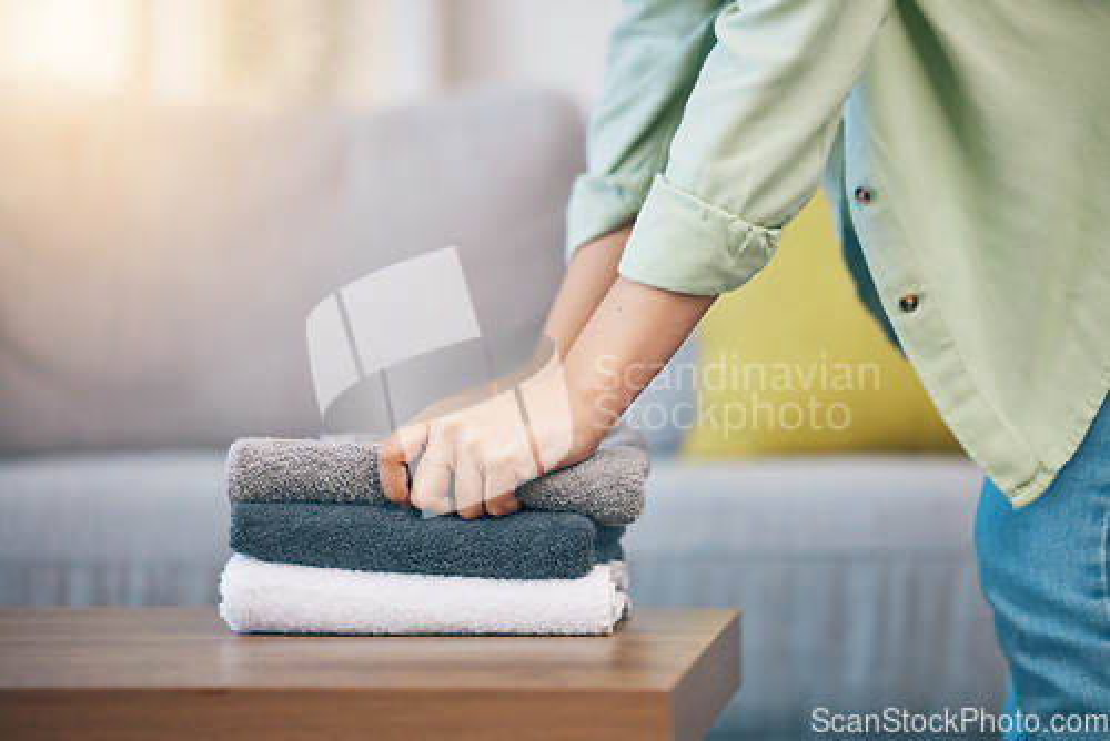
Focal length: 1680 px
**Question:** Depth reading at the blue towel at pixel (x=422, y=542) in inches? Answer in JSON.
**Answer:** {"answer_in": 38.1}

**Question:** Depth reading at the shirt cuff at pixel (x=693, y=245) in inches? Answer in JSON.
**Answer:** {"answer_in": 38.6}

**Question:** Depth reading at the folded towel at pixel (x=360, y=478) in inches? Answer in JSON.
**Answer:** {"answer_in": 39.2}

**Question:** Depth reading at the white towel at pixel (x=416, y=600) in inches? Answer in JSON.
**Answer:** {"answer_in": 38.3}

